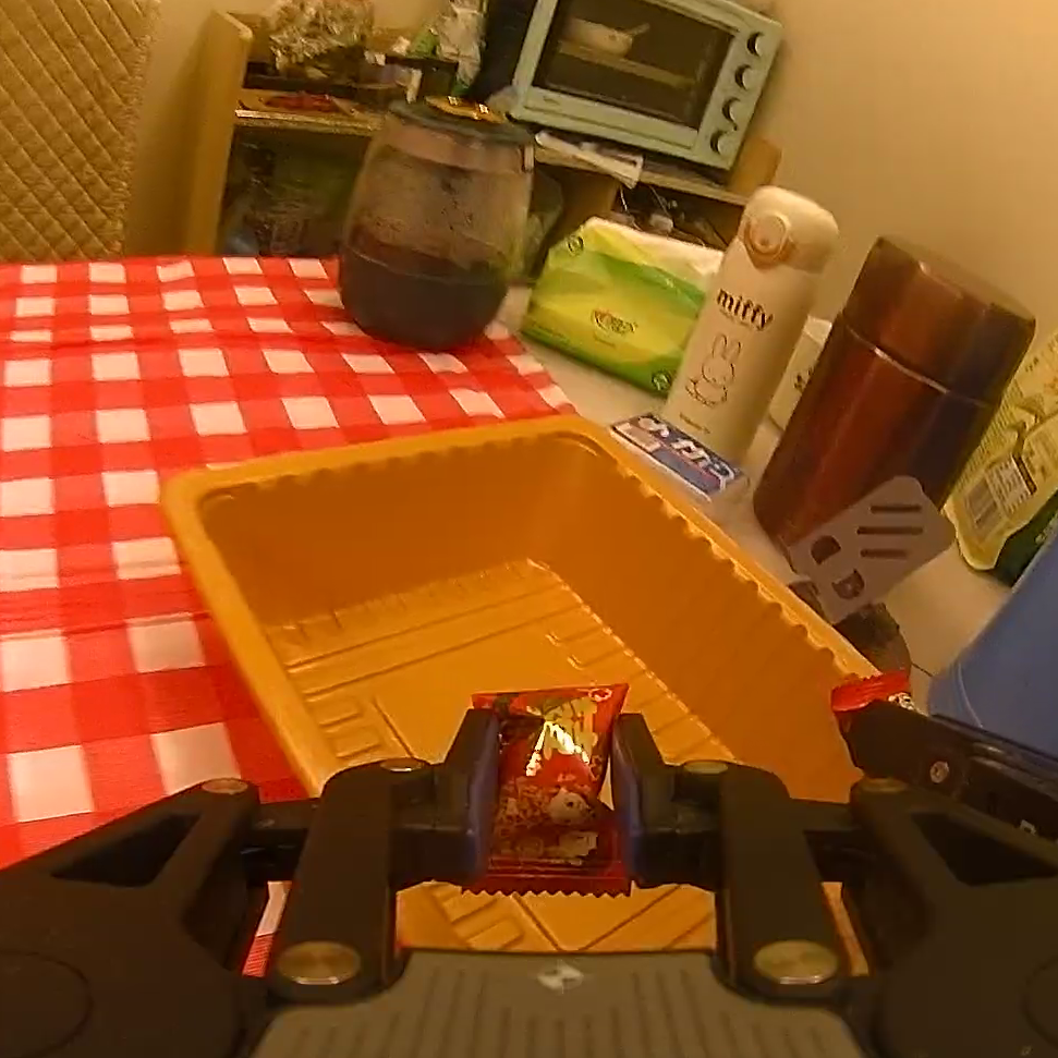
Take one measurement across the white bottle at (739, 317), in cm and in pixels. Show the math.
True span ≈ 6.5 cm
Opposite edges: (704, 303), (797, 342)
Span in pixels = sqrt((797 - 704)^2 + (342 - 303)^2) = 101 px
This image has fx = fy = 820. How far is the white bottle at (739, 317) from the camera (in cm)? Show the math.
Depth = focal length * true span / span in pixels = 820 * 6.5 / 101 = 52.8 cm
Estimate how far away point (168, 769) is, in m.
0.25
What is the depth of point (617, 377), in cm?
61.6
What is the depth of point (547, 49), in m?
1.06
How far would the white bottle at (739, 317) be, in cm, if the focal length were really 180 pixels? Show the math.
Depth = focal length * true span / span in pixels = 180 * 6.5 / 101 = 11.6 cm
